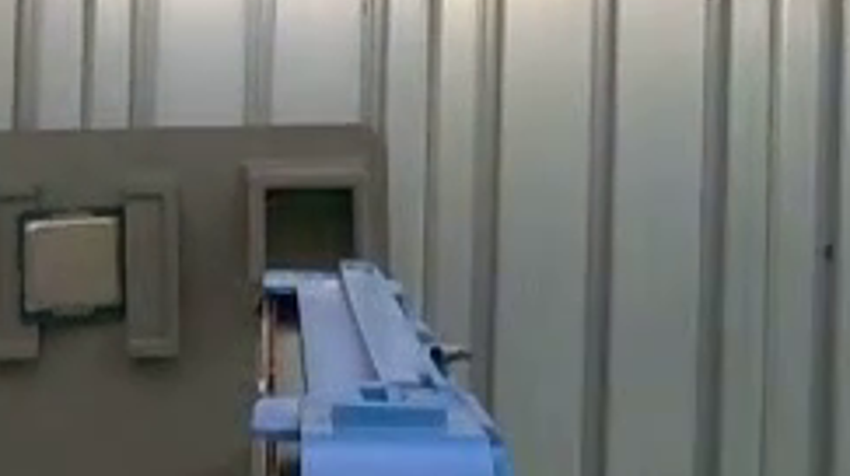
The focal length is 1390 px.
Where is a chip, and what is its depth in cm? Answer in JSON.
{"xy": [75, 264], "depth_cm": 46.4}
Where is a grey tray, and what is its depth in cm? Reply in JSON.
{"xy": [85, 474], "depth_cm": 47.1}
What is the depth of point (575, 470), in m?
0.482
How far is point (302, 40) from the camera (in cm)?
48.5
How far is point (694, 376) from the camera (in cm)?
48.3
